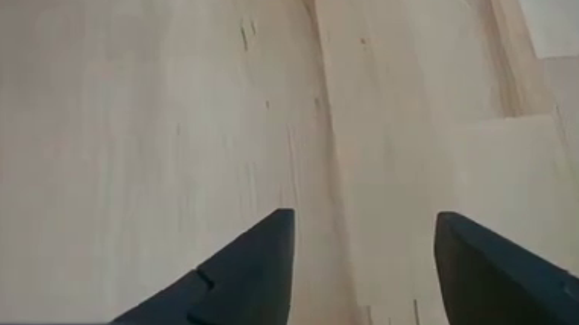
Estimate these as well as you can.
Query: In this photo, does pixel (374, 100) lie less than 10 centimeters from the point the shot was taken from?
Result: no
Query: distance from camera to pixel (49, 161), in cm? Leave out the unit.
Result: 18.7
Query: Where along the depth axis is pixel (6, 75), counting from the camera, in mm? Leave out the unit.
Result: 198
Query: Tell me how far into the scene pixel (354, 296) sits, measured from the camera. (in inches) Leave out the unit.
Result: 6.8
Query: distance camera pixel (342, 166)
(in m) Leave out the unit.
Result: 0.188
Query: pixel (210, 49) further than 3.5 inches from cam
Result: yes
